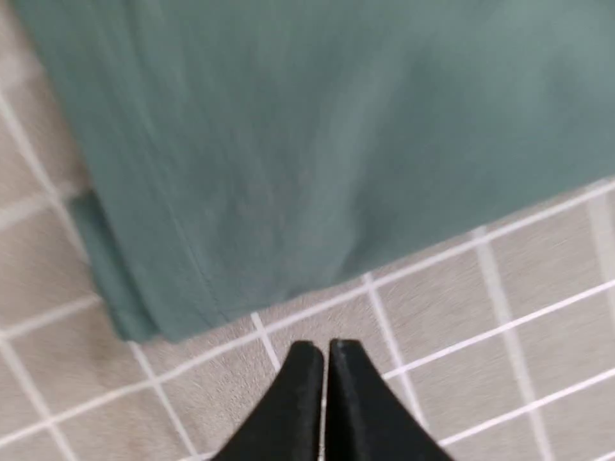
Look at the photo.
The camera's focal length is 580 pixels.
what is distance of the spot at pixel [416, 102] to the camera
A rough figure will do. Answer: 21 centimeters.
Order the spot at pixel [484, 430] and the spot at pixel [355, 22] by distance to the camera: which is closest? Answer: The spot at pixel [355, 22].
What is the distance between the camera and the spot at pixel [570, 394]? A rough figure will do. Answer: 26 centimeters.
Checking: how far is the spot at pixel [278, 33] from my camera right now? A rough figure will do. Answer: 20 centimeters.
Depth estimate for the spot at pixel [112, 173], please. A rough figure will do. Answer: 21 centimeters.
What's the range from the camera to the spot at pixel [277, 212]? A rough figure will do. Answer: 22 centimeters.
